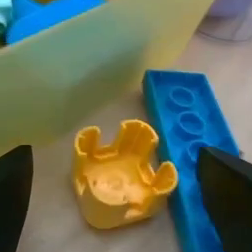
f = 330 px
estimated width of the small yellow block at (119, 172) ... 0.037 meters
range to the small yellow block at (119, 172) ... 0.126 meters
